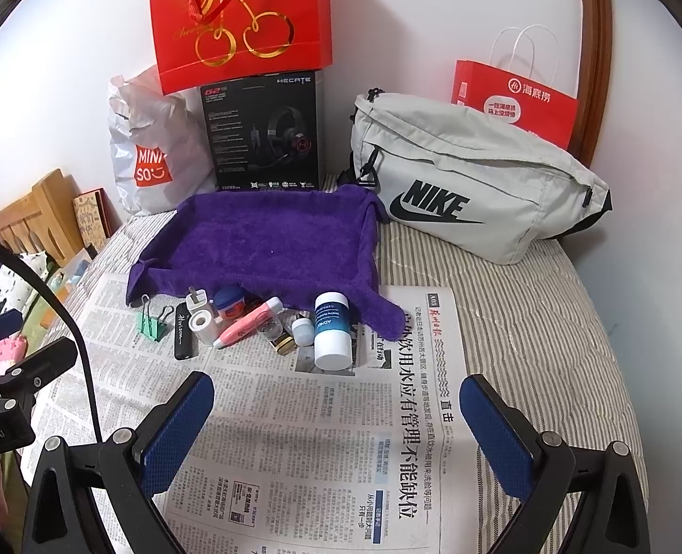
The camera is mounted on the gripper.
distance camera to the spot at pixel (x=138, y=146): 407 mm.
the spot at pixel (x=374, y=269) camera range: 340 mm.
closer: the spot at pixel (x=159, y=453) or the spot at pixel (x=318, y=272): The spot at pixel (x=159, y=453).
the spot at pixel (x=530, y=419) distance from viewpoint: 224 mm.
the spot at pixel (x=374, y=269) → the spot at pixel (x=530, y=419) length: 247 mm.
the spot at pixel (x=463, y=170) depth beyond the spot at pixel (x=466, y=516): 191 mm.
